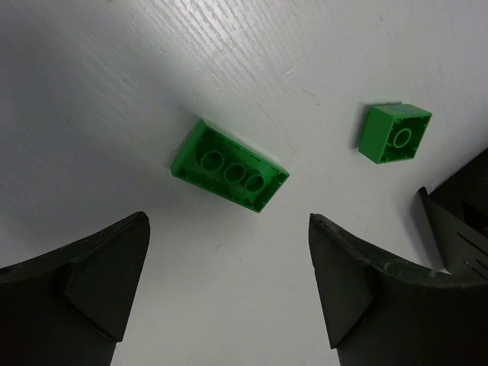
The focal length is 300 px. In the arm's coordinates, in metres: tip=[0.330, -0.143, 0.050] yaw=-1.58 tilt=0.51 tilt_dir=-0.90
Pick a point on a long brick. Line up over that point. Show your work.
Long brick: pixel (229, 169)
Spot straight below the gripper: (211, 193)
Error right in the image: about 0.013 m
Error up in the image: about 0.011 m
Image right, in the arm's axes = (cos(yaw), sin(yaw)) = (cos(-1.58), sin(-1.58)) = (-0.009, -1.000)
Image up, in the arm's axes = (-sin(yaw), cos(yaw)) = (1.000, -0.009)
Move = error right * image right + error up * image up = 0.013 * (-0.009, -1.000) + 0.011 * (1.000, -0.009) = (0.011, -0.013) m
Goal = tip + move = (0.330, -0.143) + (0.011, -0.013) = (0.341, -0.156) m
Distance to move = sqrt(0.011^2 + (-0.013)^2) = 0.017 m
Lined up to begin with (within 0.02 m)? 0.017 < 0.02, so yes
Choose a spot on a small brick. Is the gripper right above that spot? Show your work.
Small brick: pixel (395, 135)
Spot straight below the gripper: (211, 193)
Error right in the image: about 0.115 m
Error up in the image: about 0.022 m
Image right, in the arm's axes = (cos(yaw), sin(yaw)) = (cos(-1.58), sin(-1.58)) = (-0.009, -1.000)
Image up, in the arm's axes = (-sin(yaw), cos(yaw)) = (1.000, -0.009)
Move = error right * image right + error up * image up = 0.115 * (-0.009, -1.000) + 0.022 * (1.000, -0.009) = (0.021, -0.115) m
Goal = tip + move = (0.330, -0.143) + (0.021, -0.115) = (0.351, -0.258) m
Distance to move = sqrt(0.021^2 + (-0.115)^2) = 0.117 m
Lined up (within 0.02 m)? 0.117 >= 0.02, so no
